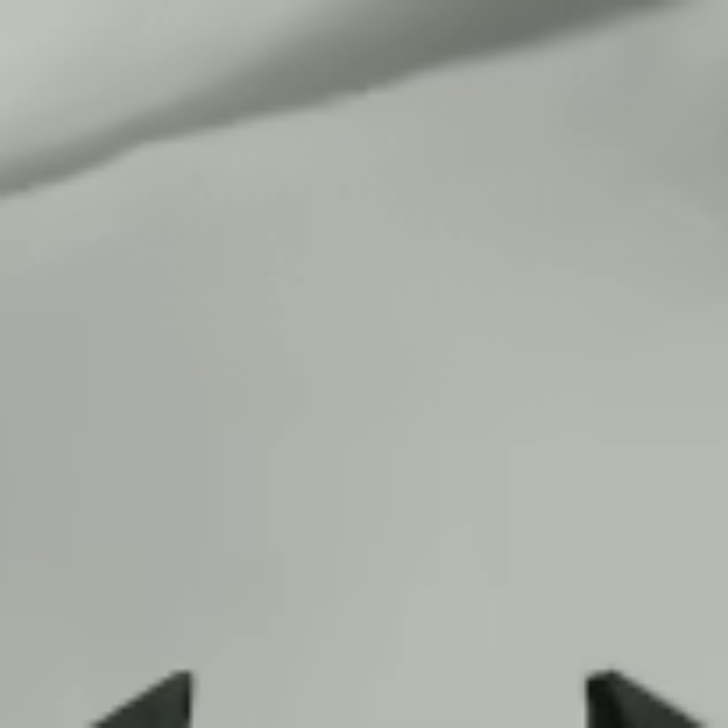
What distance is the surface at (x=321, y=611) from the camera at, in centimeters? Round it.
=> 31 centimeters
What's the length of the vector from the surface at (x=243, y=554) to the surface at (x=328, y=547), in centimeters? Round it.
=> 2 centimeters
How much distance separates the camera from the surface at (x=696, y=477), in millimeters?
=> 244 millimeters
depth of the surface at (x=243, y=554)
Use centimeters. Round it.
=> 32 centimeters
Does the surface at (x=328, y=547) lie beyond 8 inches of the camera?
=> Yes
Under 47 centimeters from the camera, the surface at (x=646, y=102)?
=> Yes
